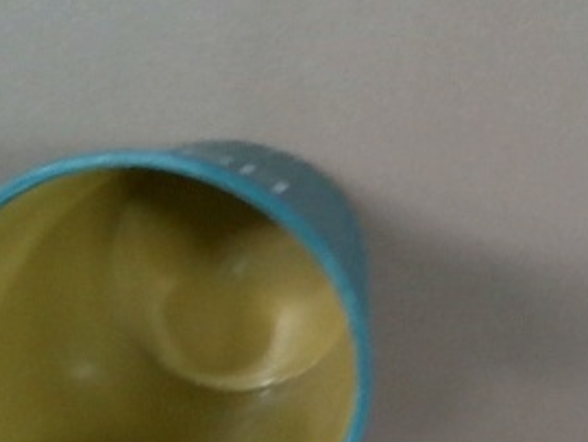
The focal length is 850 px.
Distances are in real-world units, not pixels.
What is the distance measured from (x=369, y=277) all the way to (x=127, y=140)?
79 millimetres

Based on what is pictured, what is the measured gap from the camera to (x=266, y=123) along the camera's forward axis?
0.814ft

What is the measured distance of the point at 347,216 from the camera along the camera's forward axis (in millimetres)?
237

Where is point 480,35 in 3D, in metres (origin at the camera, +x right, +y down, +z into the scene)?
(0.052, -0.052, 0.236)

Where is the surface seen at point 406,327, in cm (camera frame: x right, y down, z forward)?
(3.4, 3.2, 25.0)

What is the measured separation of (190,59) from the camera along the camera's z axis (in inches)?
9.79

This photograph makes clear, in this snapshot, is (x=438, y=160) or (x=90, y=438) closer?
(x=90, y=438)

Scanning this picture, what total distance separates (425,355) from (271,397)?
0.048 metres

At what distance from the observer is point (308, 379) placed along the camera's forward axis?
9.85 inches

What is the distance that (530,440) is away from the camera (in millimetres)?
250

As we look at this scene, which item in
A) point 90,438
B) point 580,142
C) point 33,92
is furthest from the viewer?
point 33,92

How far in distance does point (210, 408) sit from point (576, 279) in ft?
0.374

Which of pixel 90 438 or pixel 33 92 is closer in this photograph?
pixel 90 438

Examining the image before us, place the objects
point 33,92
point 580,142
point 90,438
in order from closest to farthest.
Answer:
1. point 90,438
2. point 580,142
3. point 33,92

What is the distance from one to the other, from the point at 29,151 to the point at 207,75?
0.056 metres

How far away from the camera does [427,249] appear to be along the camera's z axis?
0.246 meters

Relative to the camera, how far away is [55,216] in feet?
0.730

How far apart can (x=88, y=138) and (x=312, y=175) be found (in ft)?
0.219

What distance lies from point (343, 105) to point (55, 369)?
0.103m

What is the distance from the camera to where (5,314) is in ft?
0.656

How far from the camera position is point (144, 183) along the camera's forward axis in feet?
0.833

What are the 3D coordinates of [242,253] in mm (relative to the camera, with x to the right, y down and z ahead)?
(-14, 10, 254)
